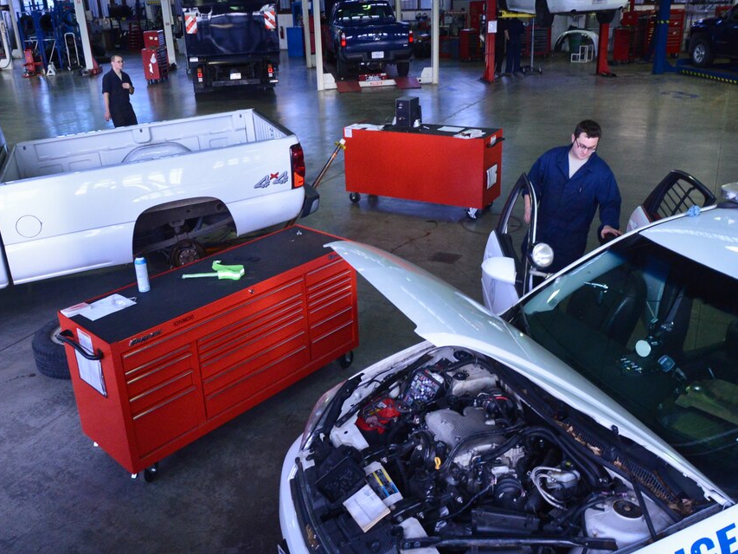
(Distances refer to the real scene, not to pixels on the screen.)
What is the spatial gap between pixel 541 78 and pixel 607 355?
15399mm

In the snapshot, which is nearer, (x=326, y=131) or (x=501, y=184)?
(x=501, y=184)

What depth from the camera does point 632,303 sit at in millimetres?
3013

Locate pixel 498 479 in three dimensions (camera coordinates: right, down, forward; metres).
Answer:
(0.47, 0.73, 2.56)

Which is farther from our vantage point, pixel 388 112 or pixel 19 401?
pixel 388 112

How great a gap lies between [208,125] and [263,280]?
128 inches

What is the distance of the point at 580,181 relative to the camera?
4587mm

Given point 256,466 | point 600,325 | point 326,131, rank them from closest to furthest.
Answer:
point 600,325
point 256,466
point 326,131

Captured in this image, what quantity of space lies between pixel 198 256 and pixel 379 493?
385cm

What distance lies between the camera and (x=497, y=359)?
2.33 meters

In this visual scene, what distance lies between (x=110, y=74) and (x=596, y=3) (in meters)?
13.2

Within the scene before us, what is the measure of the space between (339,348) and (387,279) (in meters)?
1.98

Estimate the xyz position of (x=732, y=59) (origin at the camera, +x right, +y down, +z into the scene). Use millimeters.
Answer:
(8827, -5362, 16523)

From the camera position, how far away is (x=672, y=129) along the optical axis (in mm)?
11207

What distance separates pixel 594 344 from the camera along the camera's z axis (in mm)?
2963

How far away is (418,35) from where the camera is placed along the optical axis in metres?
21.1

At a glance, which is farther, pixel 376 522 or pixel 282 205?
pixel 282 205

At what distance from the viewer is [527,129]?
11.3 metres

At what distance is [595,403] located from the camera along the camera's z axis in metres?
2.26

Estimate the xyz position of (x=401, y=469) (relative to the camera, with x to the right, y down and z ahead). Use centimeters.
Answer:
(12, 75, 275)

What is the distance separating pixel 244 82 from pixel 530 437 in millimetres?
15292

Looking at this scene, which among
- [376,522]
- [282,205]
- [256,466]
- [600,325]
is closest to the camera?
[376,522]

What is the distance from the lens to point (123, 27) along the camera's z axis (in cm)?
2906
